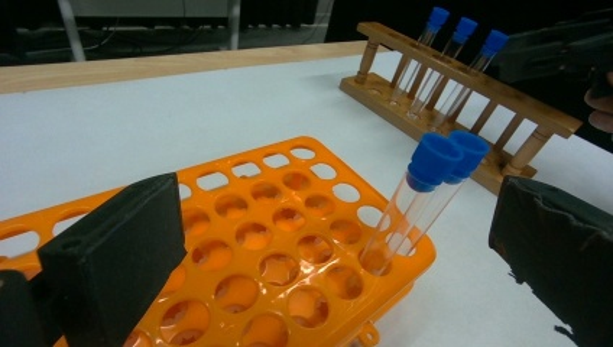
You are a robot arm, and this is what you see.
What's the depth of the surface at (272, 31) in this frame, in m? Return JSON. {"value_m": 2.364}
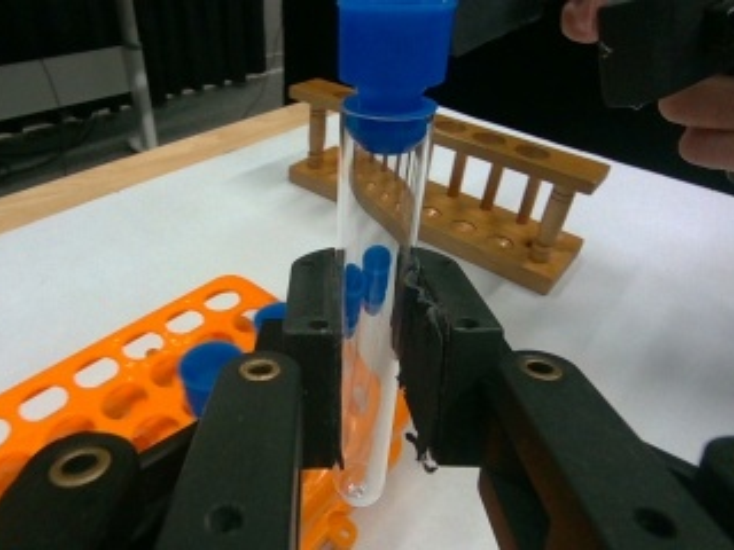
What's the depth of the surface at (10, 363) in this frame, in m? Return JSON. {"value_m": 0.257}
